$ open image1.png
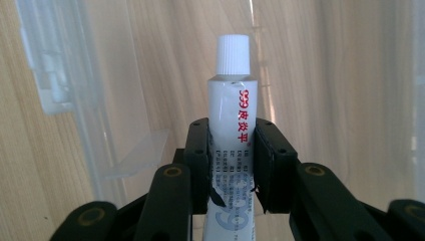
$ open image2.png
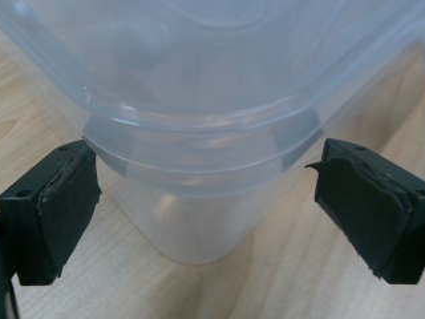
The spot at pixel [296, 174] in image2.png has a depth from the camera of 17.7 centimetres.
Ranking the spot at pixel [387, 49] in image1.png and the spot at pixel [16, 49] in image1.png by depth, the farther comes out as the spot at pixel [387, 49] in image1.png.
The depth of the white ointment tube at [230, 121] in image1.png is 8.9 centimetres.
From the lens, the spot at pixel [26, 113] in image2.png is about 19.5 centimetres away.
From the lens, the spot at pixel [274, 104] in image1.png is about 18.7 centimetres away.
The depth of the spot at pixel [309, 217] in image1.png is 6.2 centimetres.
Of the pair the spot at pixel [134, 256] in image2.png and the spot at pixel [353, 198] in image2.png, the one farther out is the spot at pixel [134, 256] in image2.png.
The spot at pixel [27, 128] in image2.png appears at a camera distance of 18.8 centimetres.
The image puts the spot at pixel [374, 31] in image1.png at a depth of 18.9 centimetres.
